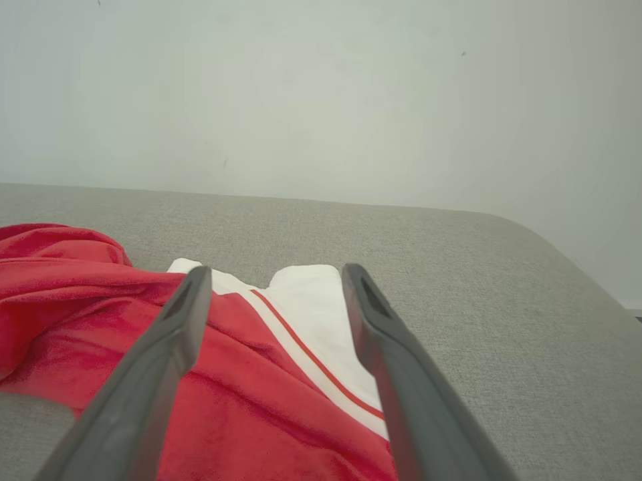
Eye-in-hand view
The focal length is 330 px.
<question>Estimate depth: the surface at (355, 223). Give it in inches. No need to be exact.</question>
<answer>Around 17 inches.</answer>
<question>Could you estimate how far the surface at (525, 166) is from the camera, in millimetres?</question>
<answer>Around 664 millimetres.</answer>
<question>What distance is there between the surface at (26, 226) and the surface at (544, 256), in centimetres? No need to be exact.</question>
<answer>55 centimetres or so.</answer>
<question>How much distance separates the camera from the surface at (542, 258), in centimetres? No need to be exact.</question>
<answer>About 43 centimetres.</answer>
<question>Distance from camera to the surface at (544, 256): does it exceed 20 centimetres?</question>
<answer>Yes.</answer>
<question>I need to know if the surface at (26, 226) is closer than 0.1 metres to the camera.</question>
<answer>No.</answer>
